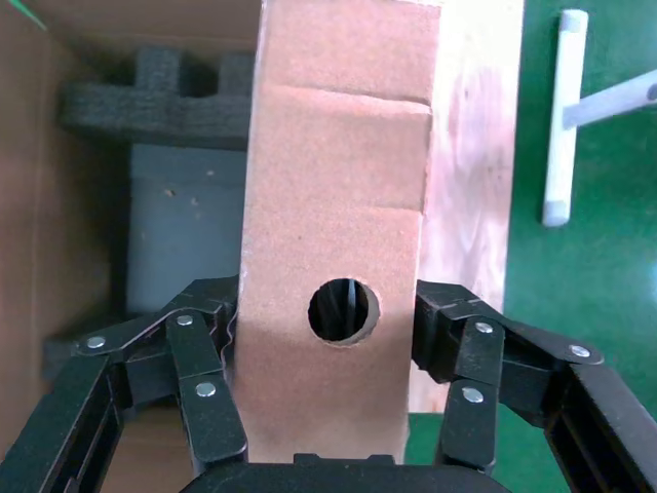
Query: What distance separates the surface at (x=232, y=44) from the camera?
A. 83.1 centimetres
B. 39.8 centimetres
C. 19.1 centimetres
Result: B
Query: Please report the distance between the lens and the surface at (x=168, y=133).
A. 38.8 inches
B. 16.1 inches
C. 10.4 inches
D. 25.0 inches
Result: B
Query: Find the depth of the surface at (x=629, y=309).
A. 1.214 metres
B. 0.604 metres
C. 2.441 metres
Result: A
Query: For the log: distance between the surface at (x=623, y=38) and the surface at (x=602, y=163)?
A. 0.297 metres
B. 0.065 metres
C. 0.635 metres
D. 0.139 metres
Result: A
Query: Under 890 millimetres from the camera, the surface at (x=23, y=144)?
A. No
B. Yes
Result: B
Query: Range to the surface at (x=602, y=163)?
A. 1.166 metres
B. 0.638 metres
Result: A
